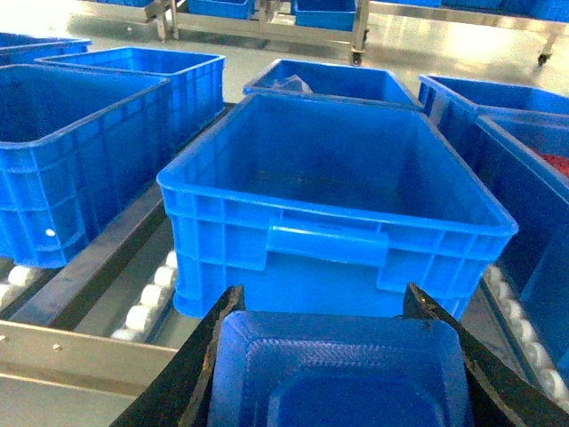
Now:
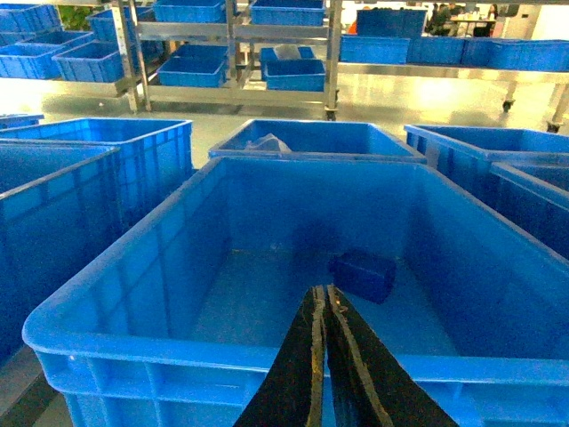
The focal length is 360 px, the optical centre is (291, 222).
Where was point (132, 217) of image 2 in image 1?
[176, 139]
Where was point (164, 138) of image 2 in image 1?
[202, 72]
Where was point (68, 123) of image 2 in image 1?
[115, 51]
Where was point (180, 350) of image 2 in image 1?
[241, 196]
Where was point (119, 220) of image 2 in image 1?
[168, 139]
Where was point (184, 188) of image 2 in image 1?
[229, 115]
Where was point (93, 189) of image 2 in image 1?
[152, 112]
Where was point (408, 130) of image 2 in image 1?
[422, 80]
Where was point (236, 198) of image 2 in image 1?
[263, 129]
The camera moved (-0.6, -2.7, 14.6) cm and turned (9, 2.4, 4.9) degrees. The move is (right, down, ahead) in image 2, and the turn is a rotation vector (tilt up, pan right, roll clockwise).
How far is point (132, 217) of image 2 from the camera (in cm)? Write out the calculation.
Same point in image 1: (176, 139)
Lens distortion: small
With the camera's turn undone = (176, 139) rotated by (-9, -2.4, -4.9) degrees = (158, 207)
Disparity in x = 158 − 132 = 26 px
Pixels from centre = 158 − 291 = -133 px
Depth = (focal length × move right − pixels from centre × move ahead) / disparity = (360 × (-0.6) − (-133) × 14.6) / 26 = (-216 − (-1941.8)) / 26 = 1725.8 / 26 = 66.4 cm
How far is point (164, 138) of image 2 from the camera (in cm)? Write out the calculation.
Same point in image 1: (202, 72)
Lens distortion: small
With the camera's turn undone = (202, 72) rotated by (-9, -2.4, -4.9) degrees = (181, 142)
Disparity in x = 181 − 164 = 17 px
Pixels from centre = 181 − 291 = -110 px
Depth = (focal length × move right − pixels from centre × move ahead) / disparity = (360 × (-0.6) − (-110) × 14.6) / 17 = (-216 − (-1606)) / 17 = 1390 / 17 = 81.8 cm
